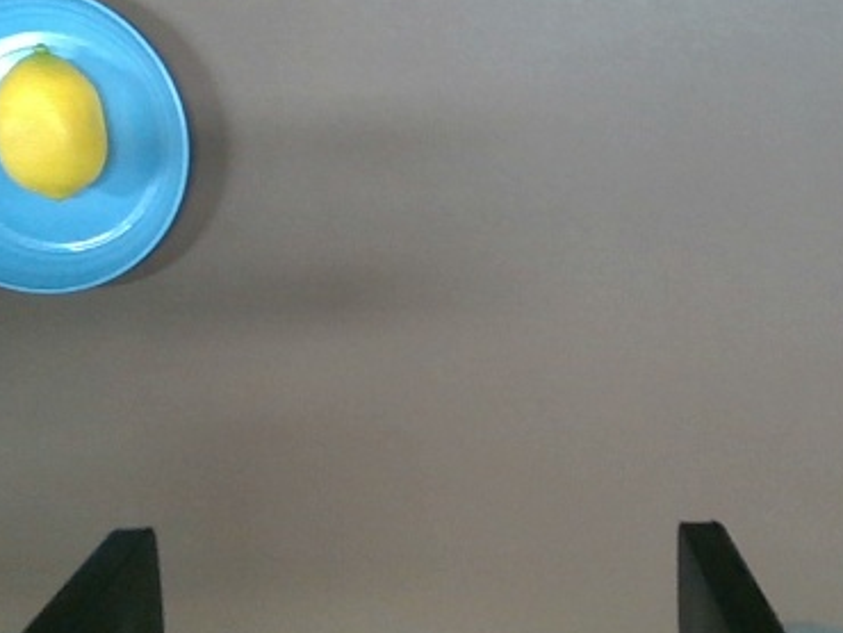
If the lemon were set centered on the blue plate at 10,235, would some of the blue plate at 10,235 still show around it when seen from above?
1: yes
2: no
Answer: 1
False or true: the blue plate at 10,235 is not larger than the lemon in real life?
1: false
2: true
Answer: 1
